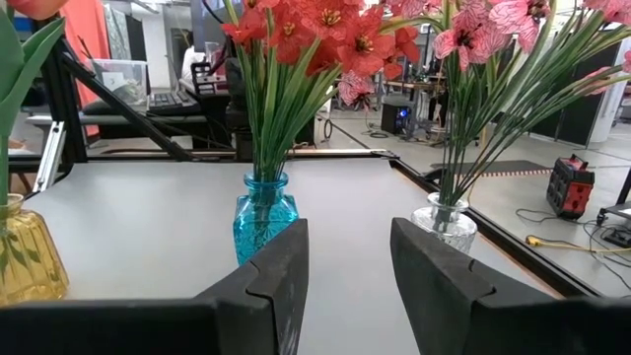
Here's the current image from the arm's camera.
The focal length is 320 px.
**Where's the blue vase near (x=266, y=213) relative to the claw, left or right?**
left

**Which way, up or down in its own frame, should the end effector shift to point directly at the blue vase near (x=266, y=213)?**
down

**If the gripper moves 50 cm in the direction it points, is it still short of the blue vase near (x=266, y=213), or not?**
no

